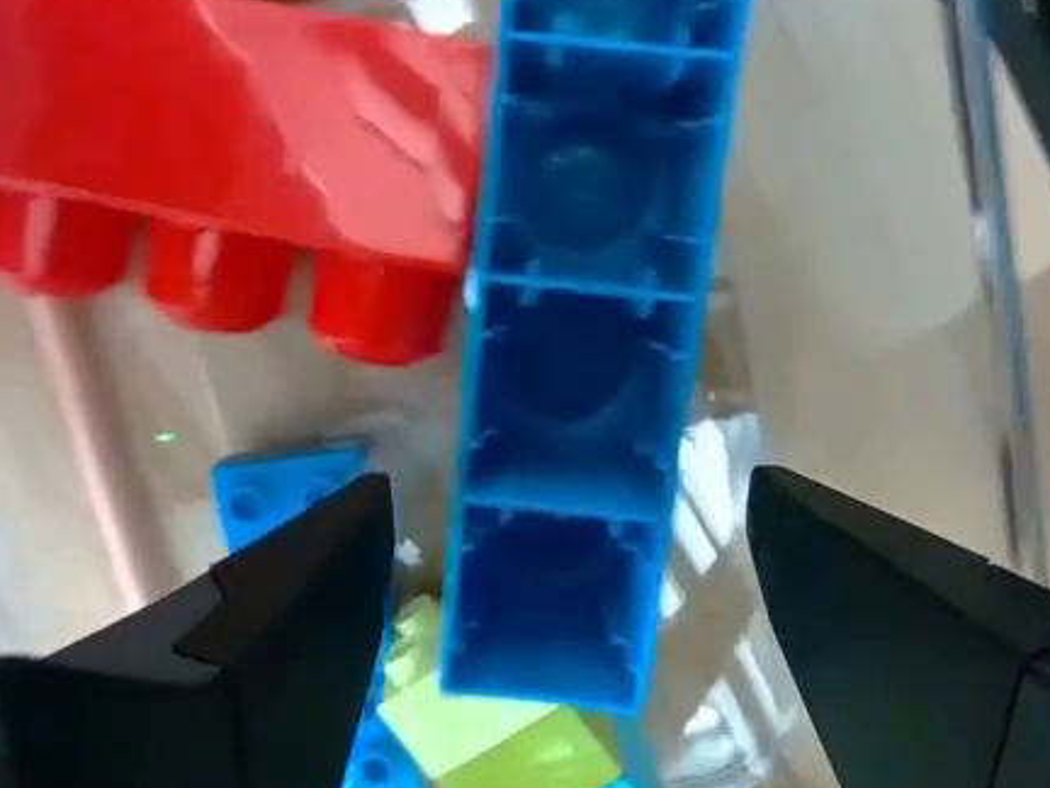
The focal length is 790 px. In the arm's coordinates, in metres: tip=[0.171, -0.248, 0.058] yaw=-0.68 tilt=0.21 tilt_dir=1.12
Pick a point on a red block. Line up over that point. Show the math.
Red block: at (210, 144)
Where the gripper would land: (577, 491)
Offset right in the picture ≈ -0.062 m
Offset up in the picture ≈ 0.054 m
Picture right, in the arm's axes = (cos(yaw), sin(yaw)) = (cos(-0.68), sin(-0.68)) = (0.778, -0.629)
Picture up, in the arm's axes = (-sin(yaw), cos(yaw)) = (0.629, 0.778)
Move = offset right * picture right + offset up * picture up = -0.062 * (0.778, -0.629) + 0.054 * (0.629, 0.778) = (-0.014, 0.081) m
Goal = tip + move = (0.171, -0.248) + (-0.014, 0.081) = (0.157, -0.167) m
Distance to move = sqrt((-0.014)^2 + 0.081^2) = 0.082 m
Lined up to begin with (within 0.02 m)? 0.082 >= 0.02, so no
